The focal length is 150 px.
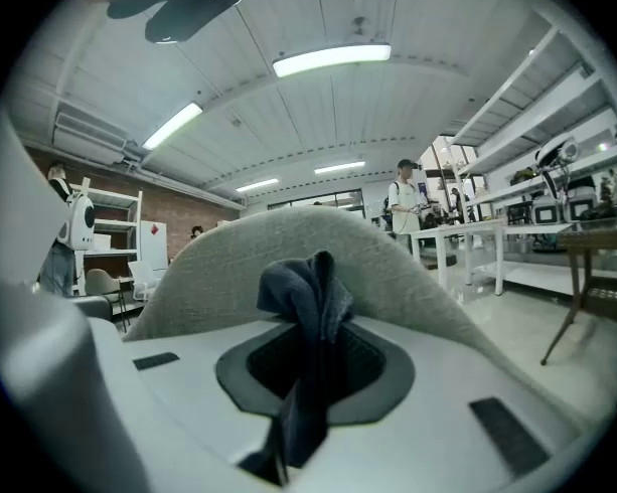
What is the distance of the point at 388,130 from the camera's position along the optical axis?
244.9 cm

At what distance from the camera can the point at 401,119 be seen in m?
2.065

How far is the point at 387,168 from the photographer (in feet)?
13.614

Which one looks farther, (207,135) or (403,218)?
(207,135)

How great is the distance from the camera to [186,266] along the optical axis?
166 millimetres

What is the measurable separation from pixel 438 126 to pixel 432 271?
3109 mm

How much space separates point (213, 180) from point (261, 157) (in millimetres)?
1689

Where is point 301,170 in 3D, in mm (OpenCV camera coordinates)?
(-216, -2139, 4001)

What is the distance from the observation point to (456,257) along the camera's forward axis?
244.2 centimetres

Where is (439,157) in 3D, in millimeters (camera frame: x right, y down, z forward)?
(4963, -3381, 4089)

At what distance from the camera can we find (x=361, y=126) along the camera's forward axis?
2.380m

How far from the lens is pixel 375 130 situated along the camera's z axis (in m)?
2.478

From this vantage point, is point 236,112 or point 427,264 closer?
point 236,112

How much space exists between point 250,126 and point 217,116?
0.577 metres

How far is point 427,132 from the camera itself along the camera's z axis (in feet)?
7.558

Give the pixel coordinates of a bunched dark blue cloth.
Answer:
(311,289)

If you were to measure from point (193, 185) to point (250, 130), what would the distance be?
2.820m
